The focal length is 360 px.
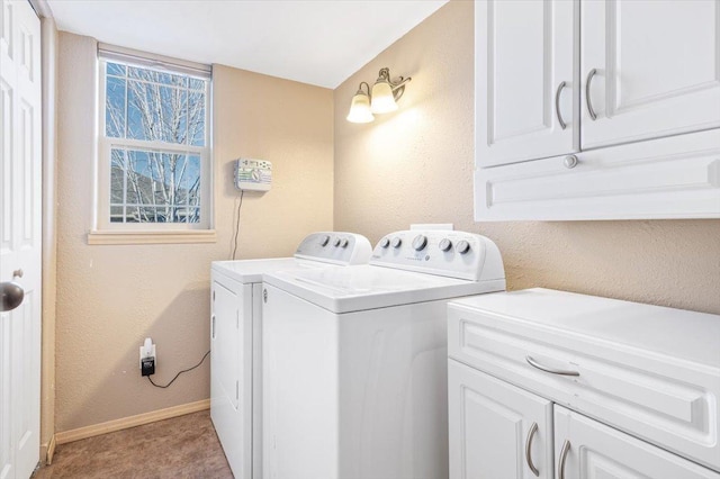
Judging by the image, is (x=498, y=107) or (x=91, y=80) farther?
(x=91, y=80)

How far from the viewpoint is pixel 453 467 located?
107 centimetres

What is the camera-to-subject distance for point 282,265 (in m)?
1.95

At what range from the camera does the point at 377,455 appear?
3.51 feet

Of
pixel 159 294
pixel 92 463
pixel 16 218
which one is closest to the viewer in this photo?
pixel 16 218

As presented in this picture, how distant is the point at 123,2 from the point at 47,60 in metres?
0.47

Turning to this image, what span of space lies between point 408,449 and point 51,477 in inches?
69.7

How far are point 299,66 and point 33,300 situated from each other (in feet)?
6.37

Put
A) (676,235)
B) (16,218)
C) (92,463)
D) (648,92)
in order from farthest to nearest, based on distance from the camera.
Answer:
(92,463)
(16,218)
(676,235)
(648,92)

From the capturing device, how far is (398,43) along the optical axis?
2.06m

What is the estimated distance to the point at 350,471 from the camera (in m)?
1.02

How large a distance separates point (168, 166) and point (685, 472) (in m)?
2.65

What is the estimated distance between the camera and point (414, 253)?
1595 millimetres

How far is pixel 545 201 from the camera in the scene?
40.3 inches

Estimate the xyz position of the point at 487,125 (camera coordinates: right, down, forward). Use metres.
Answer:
(0.41, -0.37, 1.17)

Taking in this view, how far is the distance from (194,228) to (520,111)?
6.85 feet

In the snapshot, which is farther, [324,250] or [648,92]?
[324,250]

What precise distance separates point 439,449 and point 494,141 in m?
1.02

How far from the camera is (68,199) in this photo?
1979 mm

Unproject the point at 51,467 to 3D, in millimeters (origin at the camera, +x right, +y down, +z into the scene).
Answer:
(-1519, 1120, 1771)

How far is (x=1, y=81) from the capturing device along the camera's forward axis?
1229 millimetres

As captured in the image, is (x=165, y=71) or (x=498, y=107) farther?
(x=165, y=71)

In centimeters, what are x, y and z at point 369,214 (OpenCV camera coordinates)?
(6, -17, 236)
